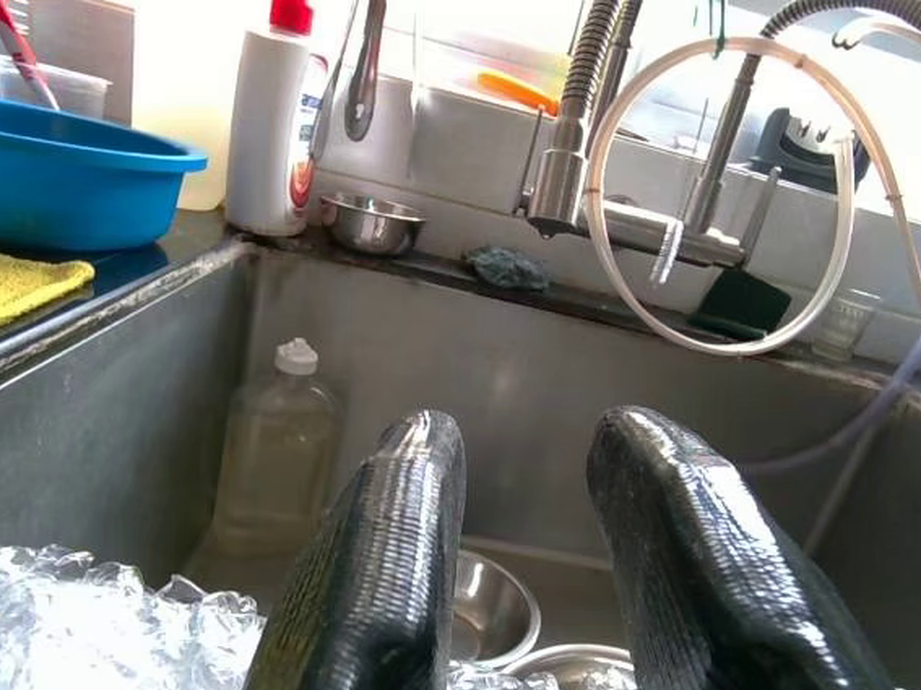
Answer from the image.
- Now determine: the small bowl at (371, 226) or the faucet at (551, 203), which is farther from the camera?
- the small bowl
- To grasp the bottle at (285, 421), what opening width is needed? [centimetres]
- 7.9 centimetres
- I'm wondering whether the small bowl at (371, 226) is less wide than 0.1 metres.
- yes
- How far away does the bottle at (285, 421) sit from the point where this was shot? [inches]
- 18.5 inches
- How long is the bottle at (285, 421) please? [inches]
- 6.7 inches
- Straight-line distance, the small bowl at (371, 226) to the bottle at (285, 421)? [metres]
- 0.159 metres
